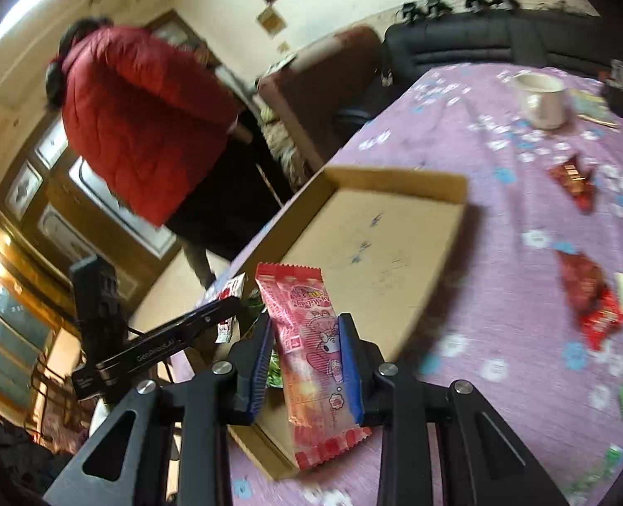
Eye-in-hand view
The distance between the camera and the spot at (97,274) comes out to 14.4cm.
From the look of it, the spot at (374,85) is 122.8cm from the camera.
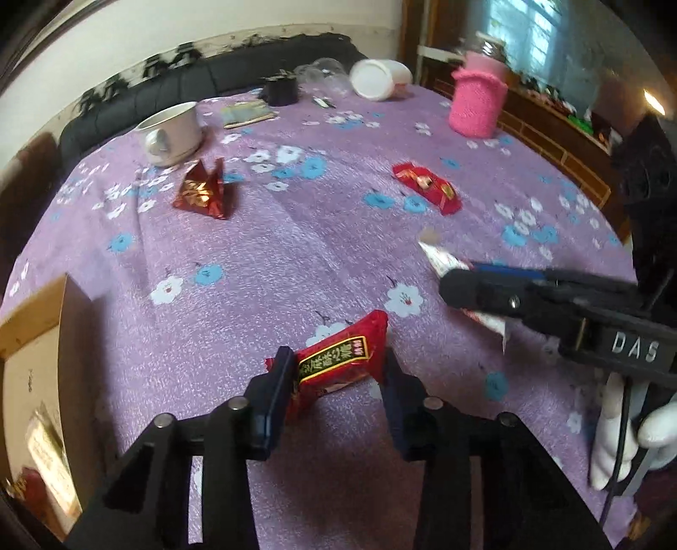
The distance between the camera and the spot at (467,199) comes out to 21.8cm.
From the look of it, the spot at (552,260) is 18.0cm from the camera.
